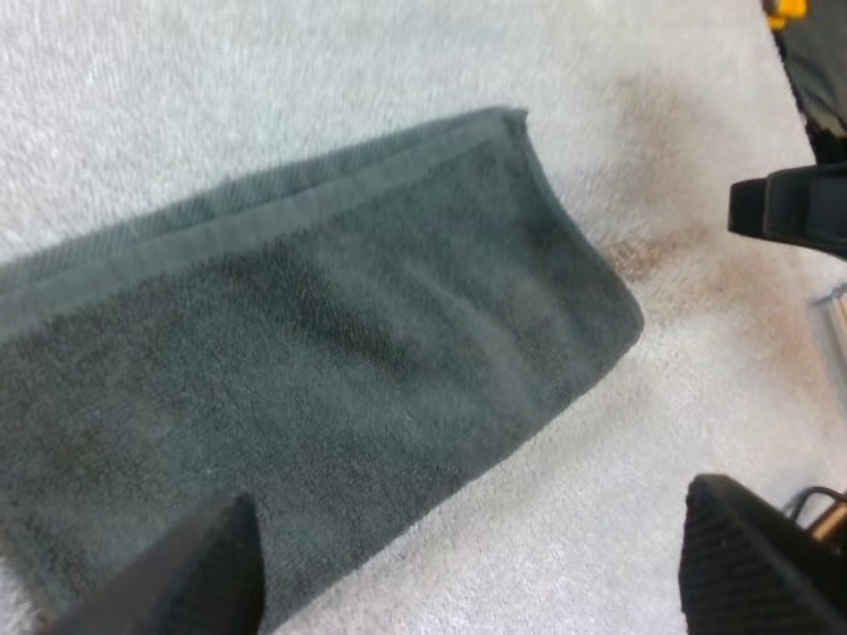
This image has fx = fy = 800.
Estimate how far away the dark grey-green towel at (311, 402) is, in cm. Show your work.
Real span ≈ 15.5 cm
Edges: (230, 184), (368, 556)
Apparent span = √((368 - 230)² + (556 - 184)²) = 397 px
Distance from the camera = focal length × real span / apparent span = 800 × 15.5 / 397 = 31.2 cm
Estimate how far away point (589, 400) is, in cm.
41.9
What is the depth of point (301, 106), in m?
0.34
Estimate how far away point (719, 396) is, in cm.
49.1
